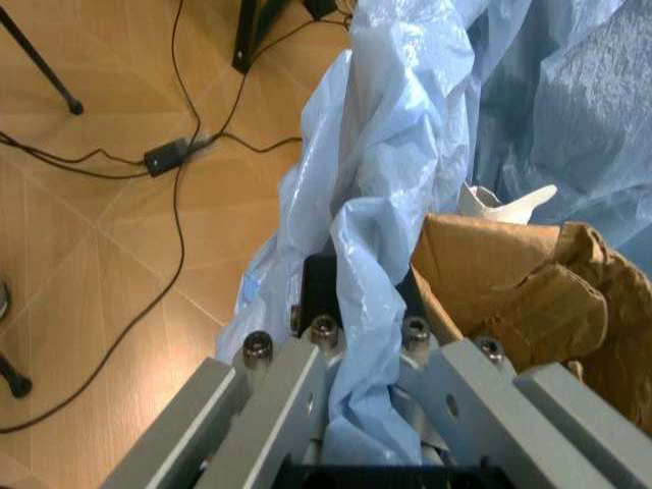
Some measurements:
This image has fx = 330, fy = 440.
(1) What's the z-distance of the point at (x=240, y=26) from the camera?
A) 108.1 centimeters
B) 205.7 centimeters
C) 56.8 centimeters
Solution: A
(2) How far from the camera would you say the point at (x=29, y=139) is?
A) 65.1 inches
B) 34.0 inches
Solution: B
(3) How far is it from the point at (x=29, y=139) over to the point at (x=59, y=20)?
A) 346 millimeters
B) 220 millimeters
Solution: A
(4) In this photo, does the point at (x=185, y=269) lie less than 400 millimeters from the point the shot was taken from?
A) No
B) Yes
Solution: A
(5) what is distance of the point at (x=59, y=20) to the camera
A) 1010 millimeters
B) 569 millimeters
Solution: A
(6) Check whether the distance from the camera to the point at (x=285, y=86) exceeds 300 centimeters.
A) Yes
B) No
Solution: B
